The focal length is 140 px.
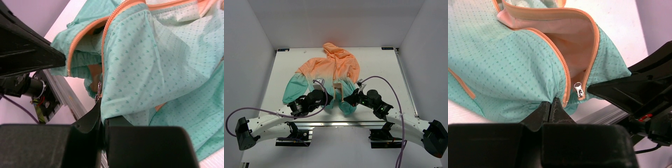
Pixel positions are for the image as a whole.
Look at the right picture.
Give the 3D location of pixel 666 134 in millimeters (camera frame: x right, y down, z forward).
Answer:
(278, 126, 347)

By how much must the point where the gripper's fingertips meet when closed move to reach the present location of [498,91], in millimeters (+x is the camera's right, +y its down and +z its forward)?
(-60, -10, 3)

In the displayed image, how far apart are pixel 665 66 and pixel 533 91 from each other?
0.158 m

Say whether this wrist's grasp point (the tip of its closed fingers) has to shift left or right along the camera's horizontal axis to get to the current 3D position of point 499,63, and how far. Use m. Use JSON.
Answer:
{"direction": "left", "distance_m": 0.063}

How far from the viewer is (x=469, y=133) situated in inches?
1.31

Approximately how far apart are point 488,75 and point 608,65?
0.148 m

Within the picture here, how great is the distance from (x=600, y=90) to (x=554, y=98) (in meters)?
0.087

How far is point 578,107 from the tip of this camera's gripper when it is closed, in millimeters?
236

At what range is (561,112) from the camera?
0.099 metres

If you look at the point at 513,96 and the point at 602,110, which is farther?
the point at 602,110

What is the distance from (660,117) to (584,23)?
16.4 cm

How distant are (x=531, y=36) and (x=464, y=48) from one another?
105 mm

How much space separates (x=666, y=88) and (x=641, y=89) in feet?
0.087

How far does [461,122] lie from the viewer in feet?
0.781

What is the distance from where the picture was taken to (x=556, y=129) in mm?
34

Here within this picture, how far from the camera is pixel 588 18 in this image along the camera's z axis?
150 millimetres

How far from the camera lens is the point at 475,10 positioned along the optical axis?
0.255 meters

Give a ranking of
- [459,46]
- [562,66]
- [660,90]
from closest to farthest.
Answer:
1. [562,66]
2. [660,90]
3. [459,46]

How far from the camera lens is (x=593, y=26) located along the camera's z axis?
0.150 m

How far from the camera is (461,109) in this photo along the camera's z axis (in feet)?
0.787

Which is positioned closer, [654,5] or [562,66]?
[562,66]

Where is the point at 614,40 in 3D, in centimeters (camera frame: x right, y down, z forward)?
(19.5, -15.6, 47.0)

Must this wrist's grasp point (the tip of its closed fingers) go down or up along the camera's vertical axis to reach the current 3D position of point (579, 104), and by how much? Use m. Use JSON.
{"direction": "down", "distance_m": 0.036}

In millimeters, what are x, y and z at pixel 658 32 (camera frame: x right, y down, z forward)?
(427, -225, 573)

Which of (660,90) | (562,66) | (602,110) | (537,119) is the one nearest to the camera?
(537,119)

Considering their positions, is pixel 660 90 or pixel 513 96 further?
pixel 660 90

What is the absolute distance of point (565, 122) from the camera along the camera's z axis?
0.264 ft
